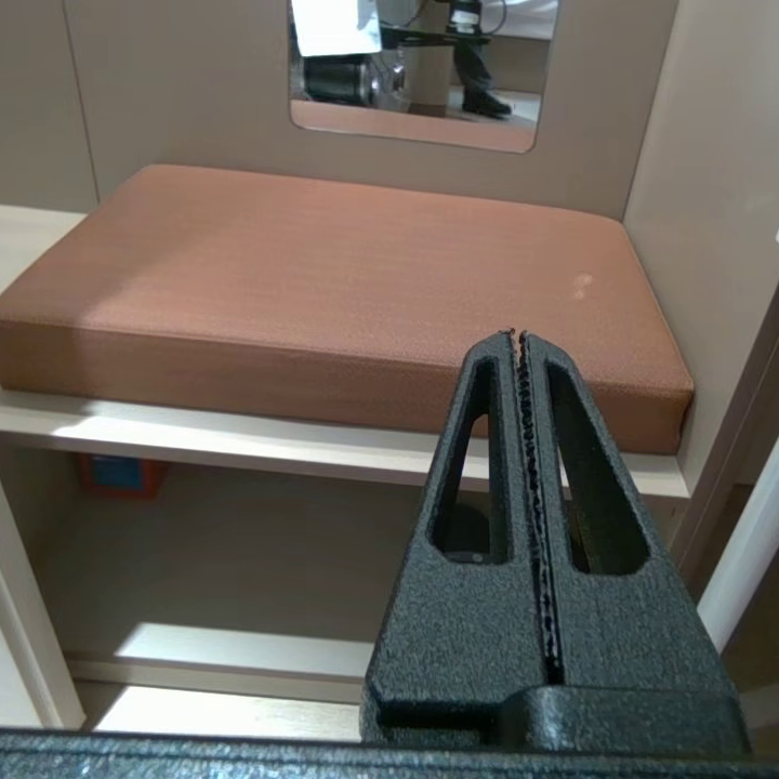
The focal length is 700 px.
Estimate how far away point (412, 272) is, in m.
0.786
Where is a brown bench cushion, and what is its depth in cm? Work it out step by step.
Location: (314, 269)
Opposite edges: (25, 271), (672, 336)
Apparent size = sqrt((672 - 25)^2 + (336 - 271)^2) = 650 px
Real size: about 66.8 cm
Depth = focal length * real size / apparent size = 700 * 66.8 / 650 = 71.9 cm
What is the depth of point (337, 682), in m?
0.884
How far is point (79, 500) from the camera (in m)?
1.018
